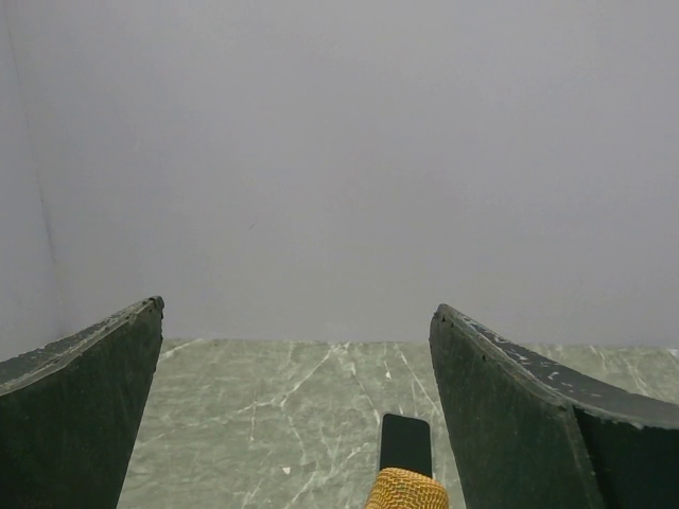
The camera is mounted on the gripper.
Input: Based on this photo, what's the distance between pixel (551, 85) and pixel (606, 461) in cm? Tell me briefly.
Output: ~73.5 cm
Input: Pixel (93, 286) is how far from pixel (411, 171) in cm? Tell me briefly.
Output: About 55.1 cm.
Input: Where along the depth axis is pixel (411, 171), counting from the camera in cm? Tell me briefly.
Output: Roughly 71.9 cm from the viewpoint.
Input: quick q: pixel (551, 85) under 200 cm from the cam? Reply YES or NO.
Output: YES
Input: For this photo, is pixel (606, 461) or pixel (93, 286) closer to the camera? Answer in a sentence.
Output: It looks like pixel (606, 461) is nearer.
